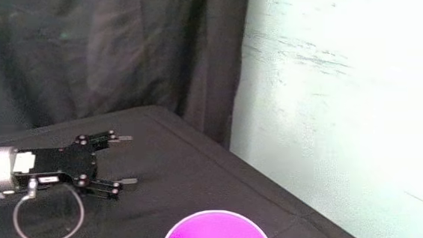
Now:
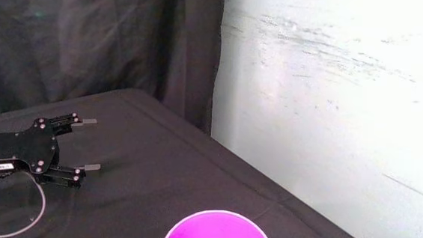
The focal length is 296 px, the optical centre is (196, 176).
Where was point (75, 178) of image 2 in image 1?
[114, 191]
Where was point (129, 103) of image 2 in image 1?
[153, 120]
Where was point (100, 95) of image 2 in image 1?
[125, 111]
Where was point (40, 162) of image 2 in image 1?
[83, 176]
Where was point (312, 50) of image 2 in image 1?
[330, 70]
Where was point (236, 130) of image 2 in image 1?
[254, 146]
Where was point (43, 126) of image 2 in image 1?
[83, 142]
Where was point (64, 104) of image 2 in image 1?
[92, 120]
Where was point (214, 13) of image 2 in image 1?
[235, 36]
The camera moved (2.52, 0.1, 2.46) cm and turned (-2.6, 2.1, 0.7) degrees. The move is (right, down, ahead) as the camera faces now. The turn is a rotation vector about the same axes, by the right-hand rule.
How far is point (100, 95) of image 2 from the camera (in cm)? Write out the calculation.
Same point in image 1: (125, 111)
Lens distortion: small
Without the rotation = (125, 111) rotated by (2.6, -2.1, -0.7) degrees = (112, 97)
Shift in x = 112 − 100 = 12 px
Pixels from centre = 112 − 196 = -84 px
Depth = (focal length × move right − pixels from centre × move ahead) / shift = (296 × 2.52 − (-84) × 2.46) / 12 = (745.92 − (-206.64)) / 12 = 952.56 / 12 = 79.4 cm
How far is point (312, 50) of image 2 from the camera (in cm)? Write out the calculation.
Same point in image 1: (330, 70)
Lens distortion: small
Without the rotation = (330, 70) rotated by (2.6, -2.1, -0.7) degrees = (318, 55)
Shift in x = 318 − 312 = 6 px, too small to triangulate
Depth ≈ 65.1 cm
